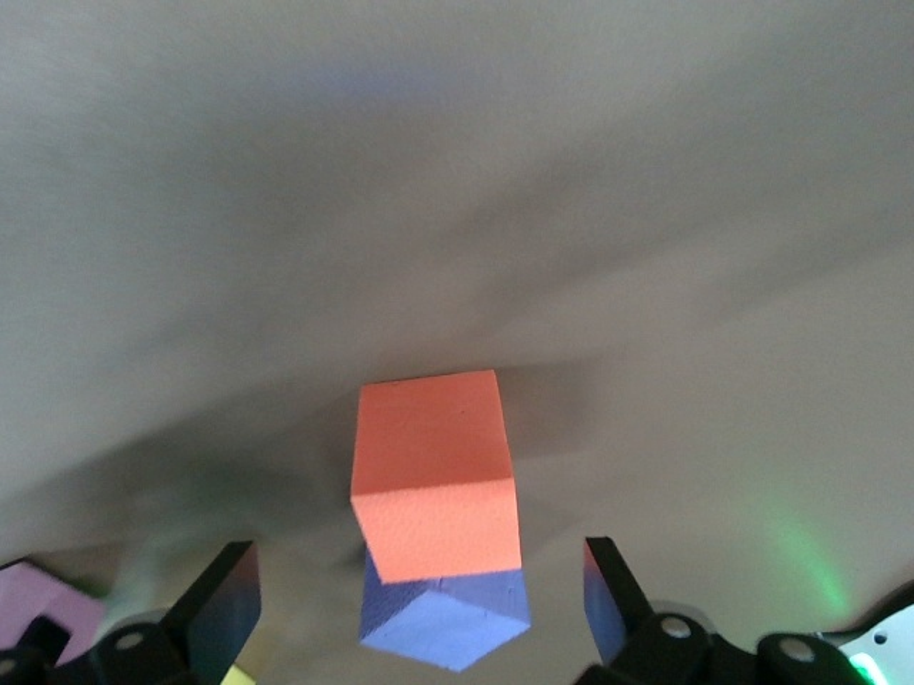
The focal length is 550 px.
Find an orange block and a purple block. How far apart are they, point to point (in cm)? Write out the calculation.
Orange block: pixel (433, 477), depth ~ 19.9 cm
Purple block: pixel (443, 621), depth ~ 25.7 cm
Gap across the image ~ 8.2 cm
Depth gap = 25.7 - 19.9 = 5.8 cm
Straight-line distance = sqrt(gap across the image**2 + depth gap**2) = sqrt(8.2**2 + 5.8**2) = 10.0 cm
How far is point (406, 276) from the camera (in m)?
0.214
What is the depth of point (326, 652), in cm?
39.3
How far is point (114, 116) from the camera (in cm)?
17.4
